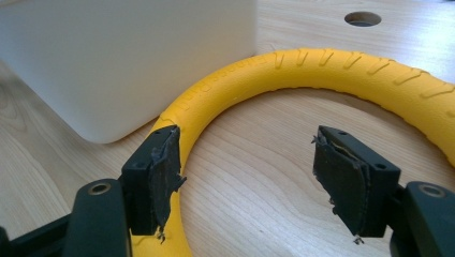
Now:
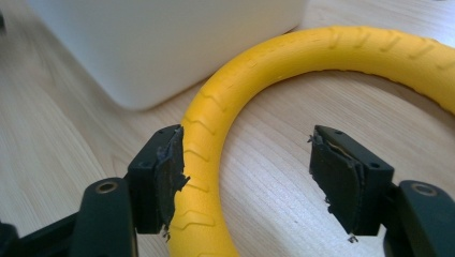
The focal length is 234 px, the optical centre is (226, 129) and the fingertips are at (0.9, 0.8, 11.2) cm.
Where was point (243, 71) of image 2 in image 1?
[199, 95]
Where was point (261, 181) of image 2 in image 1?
[225, 196]
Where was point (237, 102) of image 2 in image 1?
[196, 123]
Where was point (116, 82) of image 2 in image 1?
[79, 116]
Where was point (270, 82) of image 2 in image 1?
[229, 105]
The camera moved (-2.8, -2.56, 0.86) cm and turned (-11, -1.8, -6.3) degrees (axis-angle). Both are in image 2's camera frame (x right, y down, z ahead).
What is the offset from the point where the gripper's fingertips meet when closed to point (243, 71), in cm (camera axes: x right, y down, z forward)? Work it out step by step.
In image 1: (199, 95)
Lens distortion: small
Without the rotation = (199, 95) rotated by (11, 1.8, 6.3) degrees = (212, 45)
Parallax in x = 212 - 243 = -31 px
Pixels from centre = 212 - 226 = -14 px
Depth = (focal length * move right - pixels from centre * move ahead) / parallax = (234 * (-2.8) - (-14) * 0.86) / (-31) = (-655.2 - (-12.04)) / (-31) = -643.16 / (-31) = 20.7 cm
Right of the camera = (x - centre x) * depth / focal length = (243 - 226) * 20.7 / 234 = 1.5 cm
Down from the camera = (y - centre y) * depth / focal length = (71 - 129) * 20.7 / 234 = -5.1 cm
From the fingertips = (right, down, depth) - fingertips = (1.5, -5.1, 20.7) - (0.9, 0.8, 11.2) = (0.6, -5.9, 9.5) cm
Between the fingers? no
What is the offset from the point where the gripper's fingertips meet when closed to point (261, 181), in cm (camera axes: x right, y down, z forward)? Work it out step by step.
In image 1: (225, 196)
Lens distortion: small
Without the rotation = (225, 196) rotated by (11, 1.8, 6.3) degrees = (228, 149)
Parallax in x = 228 - 261 = -33 px
Pixels from centre = 228 - 226 = 2 px
Depth = (focal length * move right - pixels from centre * move ahead) / parallax = (234 * (-2.8) - 2 * 0.86) / (-33) = (-655.2 - 1.72) / (-33) = -656.92 / (-33) = 19.9 cm
Right of the camera = (x - centre x) * depth / focal length = (261 - 226) * 19.9 / 234 = 3.0 cm
Down from the camera = (y - centre y) * depth / focal length = (181 - 129) * 19.9 / 234 = 4.4 cm
From the fingertips = (right, down, depth) - fingertips = (3.0, 4.4, 19.9) - (0.9, 0.8, 11.2) = (2.1, 3.6, 8.7) cm
Between the fingers? no
